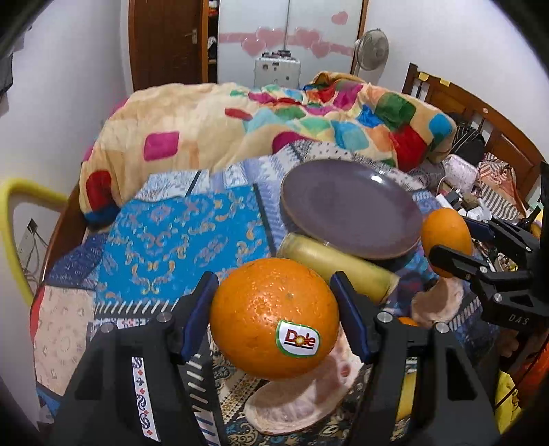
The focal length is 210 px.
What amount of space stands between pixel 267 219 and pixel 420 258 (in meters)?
0.199

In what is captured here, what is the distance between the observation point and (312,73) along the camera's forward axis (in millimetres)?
1662

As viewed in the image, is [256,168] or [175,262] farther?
[256,168]

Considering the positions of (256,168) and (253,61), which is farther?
(253,61)

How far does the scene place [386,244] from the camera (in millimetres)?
218

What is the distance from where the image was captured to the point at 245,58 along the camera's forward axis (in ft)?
4.765

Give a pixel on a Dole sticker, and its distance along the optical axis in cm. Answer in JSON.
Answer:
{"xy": [300, 339], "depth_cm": 7.3}

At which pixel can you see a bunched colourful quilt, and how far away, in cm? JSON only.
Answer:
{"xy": [275, 124], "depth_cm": 44.2}

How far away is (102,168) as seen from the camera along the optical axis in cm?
39.9

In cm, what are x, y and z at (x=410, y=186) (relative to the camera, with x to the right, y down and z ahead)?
(24.2, -6.2, 31.7)

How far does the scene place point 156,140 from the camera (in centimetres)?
42.2

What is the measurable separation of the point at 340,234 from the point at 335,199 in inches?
2.44

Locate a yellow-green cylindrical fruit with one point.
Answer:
(336, 268)

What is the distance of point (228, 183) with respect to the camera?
394mm

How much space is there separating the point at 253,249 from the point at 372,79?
209.5cm

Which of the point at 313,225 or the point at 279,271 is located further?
the point at 313,225

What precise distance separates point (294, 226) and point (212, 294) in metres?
0.156

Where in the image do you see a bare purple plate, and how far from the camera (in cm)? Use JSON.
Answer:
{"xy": [350, 209], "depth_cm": 26.1}

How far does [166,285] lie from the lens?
0.587 ft

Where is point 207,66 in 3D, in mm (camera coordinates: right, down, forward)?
(-605, -1389, 1445)

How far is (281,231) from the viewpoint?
235mm
